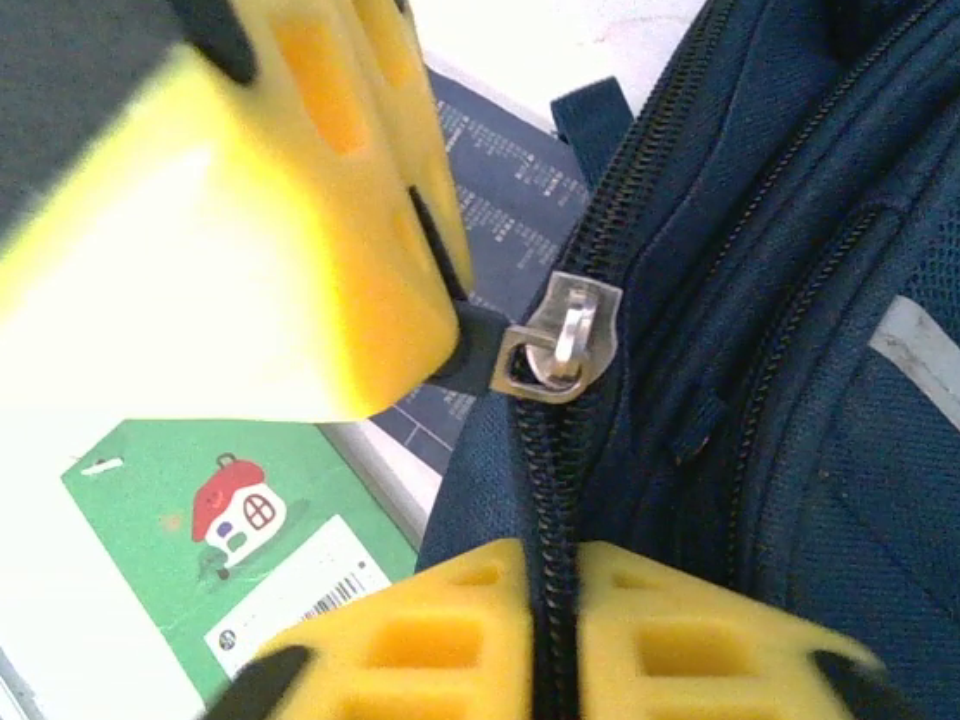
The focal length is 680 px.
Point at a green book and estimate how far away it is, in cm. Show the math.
Position in the image: (239, 529)
Endpoints: (131, 586), (336, 454)
Apparent size = √((336 - 131)² + (586 - 454)²) = 244 px
Actual size ≈ 9.1 cm
Distance = focal length · actual size / apparent size = 680 · 9.1 / 244 = 25.4 cm
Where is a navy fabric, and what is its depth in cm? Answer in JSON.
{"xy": [593, 116], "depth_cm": 26.7}
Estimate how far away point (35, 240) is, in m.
0.04
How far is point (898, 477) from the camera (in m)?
0.10
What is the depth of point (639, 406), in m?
0.10
